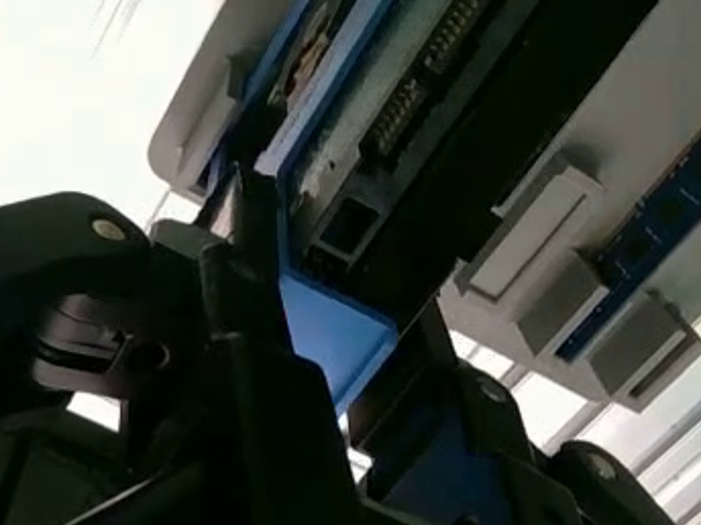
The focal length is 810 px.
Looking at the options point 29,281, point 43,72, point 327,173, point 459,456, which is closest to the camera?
point 29,281

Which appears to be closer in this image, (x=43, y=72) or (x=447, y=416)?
(x=447, y=416)

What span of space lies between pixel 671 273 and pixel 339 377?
0.713 ft

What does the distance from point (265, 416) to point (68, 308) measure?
3.3 centimetres

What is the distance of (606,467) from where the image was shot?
0.121 m

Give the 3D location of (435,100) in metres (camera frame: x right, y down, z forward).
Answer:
(0.012, -0.023, 0.121)

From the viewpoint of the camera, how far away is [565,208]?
27.9 cm

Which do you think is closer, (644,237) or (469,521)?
(469,521)

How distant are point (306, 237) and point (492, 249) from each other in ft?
0.555

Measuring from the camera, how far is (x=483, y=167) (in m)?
0.119

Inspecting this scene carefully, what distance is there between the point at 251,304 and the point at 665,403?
0.938 ft

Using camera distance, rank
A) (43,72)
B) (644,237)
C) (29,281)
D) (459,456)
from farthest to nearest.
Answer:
(644,237) > (43,72) > (459,456) > (29,281)

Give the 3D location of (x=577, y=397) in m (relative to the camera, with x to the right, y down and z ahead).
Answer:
(0.093, 0.056, 0.341)

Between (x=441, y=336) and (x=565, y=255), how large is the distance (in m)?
0.170

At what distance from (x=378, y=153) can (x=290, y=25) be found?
107 millimetres

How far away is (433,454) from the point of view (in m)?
0.118

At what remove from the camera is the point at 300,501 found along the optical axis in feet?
0.243

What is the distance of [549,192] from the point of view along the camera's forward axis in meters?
0.276

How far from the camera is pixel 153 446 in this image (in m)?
0.096

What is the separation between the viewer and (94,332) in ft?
0.335

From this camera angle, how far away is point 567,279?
293mm

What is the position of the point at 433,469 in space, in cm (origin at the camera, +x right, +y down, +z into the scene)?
(1.2, 3.0, 11.6)
